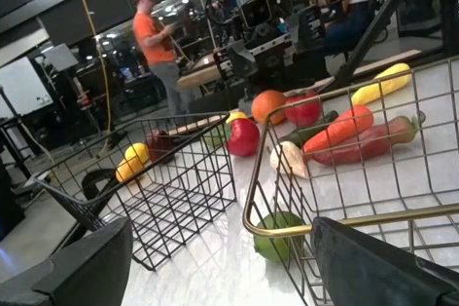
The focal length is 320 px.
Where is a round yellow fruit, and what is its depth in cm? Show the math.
Position in the image: (125, 166)
Edge pixels: (116, 175), (139, 160)
Size in the image = sqrt((139 - 116)**2 + (175 - 160)**2) = 27 px
Actual size ~ 6.3 cm
Distance = focal length * actual size / size in the image = 320 * 6.3 / 27 = 74.7 cm
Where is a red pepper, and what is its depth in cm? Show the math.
Position in the image: (374, 149)
Edge pixels: (366, 131), (377, 155)
Size in the image = sqrt((377 - 366)**2 + (155 - 131)**2) = 26 px
Actual size ~ 3.5 cm
Distance = focal length * actual size / size in the image = 320 * 3.5 / 26 = 43.1 cm
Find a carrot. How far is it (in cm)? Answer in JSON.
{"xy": [341, 126], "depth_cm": 46.5}
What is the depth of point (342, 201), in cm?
35.5
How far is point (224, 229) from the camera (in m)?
0.404
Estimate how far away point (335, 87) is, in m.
0.671
